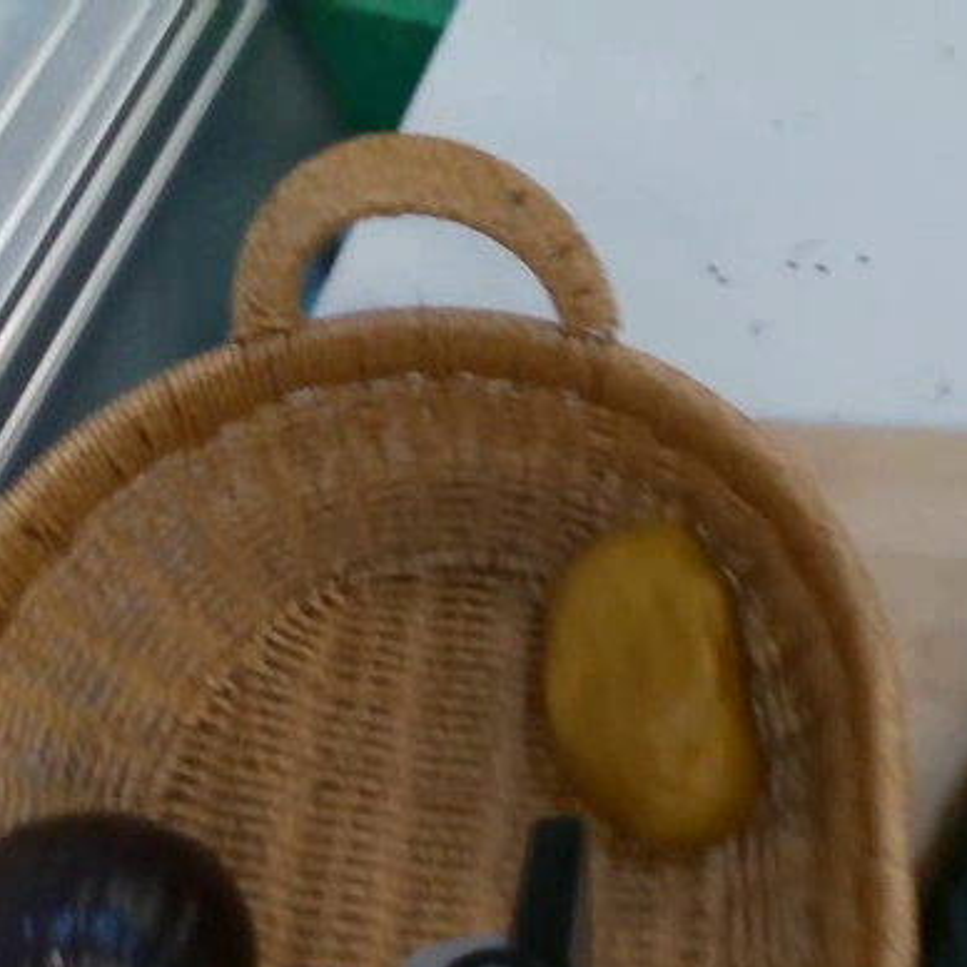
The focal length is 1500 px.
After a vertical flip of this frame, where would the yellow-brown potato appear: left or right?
Right.

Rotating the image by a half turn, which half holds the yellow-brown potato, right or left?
Left.

